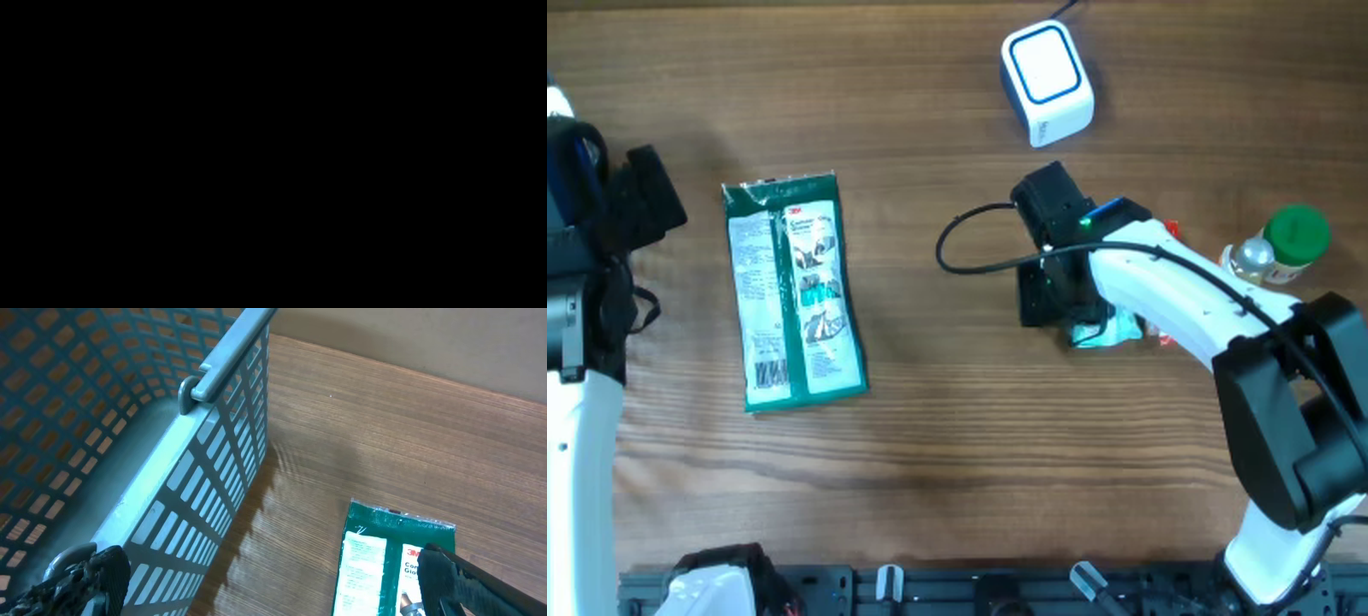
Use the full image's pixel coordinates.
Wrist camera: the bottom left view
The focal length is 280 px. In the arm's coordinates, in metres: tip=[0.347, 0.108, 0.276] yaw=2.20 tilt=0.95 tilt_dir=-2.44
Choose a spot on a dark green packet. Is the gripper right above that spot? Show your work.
Dark green packet: pixel (389, 565)
Going straight down, the gripper lands at: (295, 596)
Gap right in the picture ≈ 0.118 m
Gap up in the picture ≈ 0.035 m
Picture right, in the arm's axes = (cos(yaw), sin(yaw)) = (cos(2.20), sin(2.20)) = (-0.589, 0.808)
Picture up, in the arm's axes = (-sin(yaw), cos(yaw)) = (-0.808, -0.589)
Move = gap right × picture right + gap up × picture up = 0.118 × (-0.589, 0.808) + 0.035 × (-0.808, -0.589) = (-0.098, 0.075) m
New position = tip + move = (0.347, 0.108) + (-0.098, 0.075) = (0.249, 0.183) m
Distance to move = √((-0.098)² + 0.075²) = 0.123 m
Lined up (within 0.02 m)? 0.123 ≥ 0.02, so no
